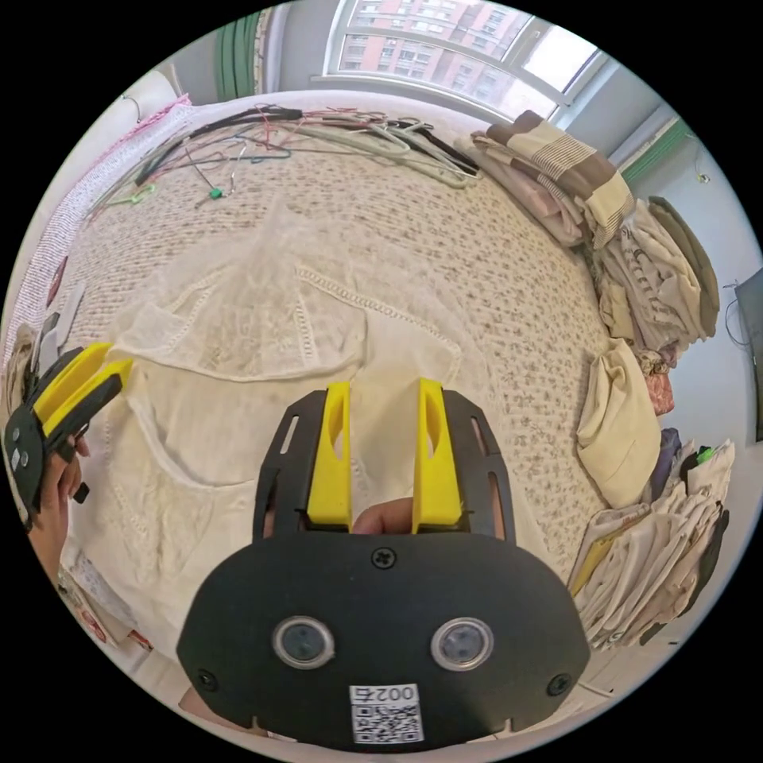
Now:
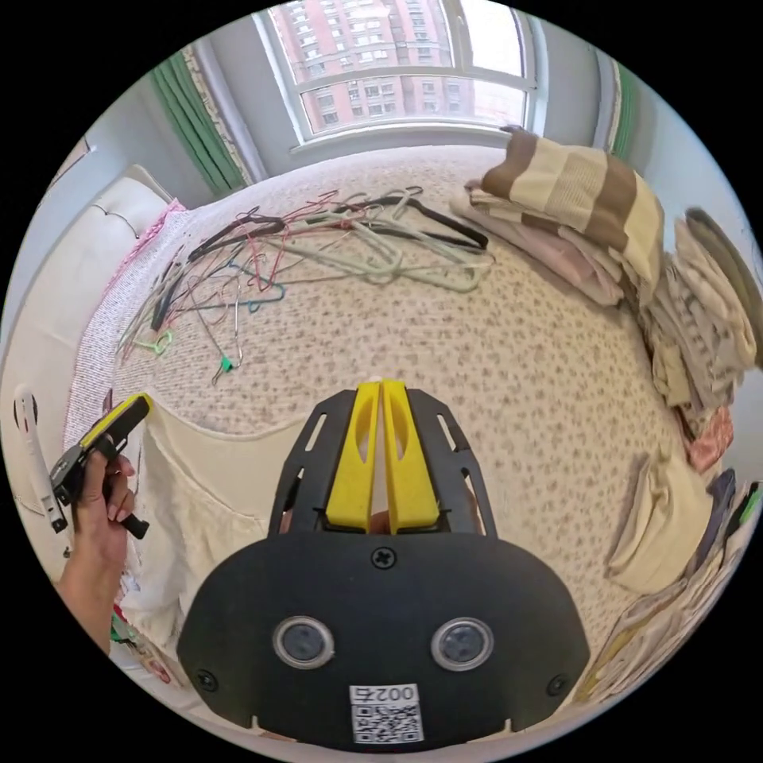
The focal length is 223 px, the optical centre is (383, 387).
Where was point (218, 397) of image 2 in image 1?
[198, 216]
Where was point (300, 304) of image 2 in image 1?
[305, 161]
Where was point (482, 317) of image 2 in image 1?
[465, 206]
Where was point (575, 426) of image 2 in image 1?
[534, 298]
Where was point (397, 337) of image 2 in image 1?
[394, 191]
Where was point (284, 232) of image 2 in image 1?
[300, 121]
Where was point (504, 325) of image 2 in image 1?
[481, 217]
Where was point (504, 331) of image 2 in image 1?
[480, 220]
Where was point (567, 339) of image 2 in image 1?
[530, 247]
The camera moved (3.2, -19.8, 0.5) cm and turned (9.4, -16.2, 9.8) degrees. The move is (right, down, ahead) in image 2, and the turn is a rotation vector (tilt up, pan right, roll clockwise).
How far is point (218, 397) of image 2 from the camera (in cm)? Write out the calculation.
In image 1: (198, 216)
Lens distortion: too large to triangulate
Estimated depth ≈ 33.1 cm
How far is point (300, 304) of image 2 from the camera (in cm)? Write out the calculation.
In image 1: (305, 161)
Lens distortion: too large to triangulate
Estimated depth ≈ 37.3 cm
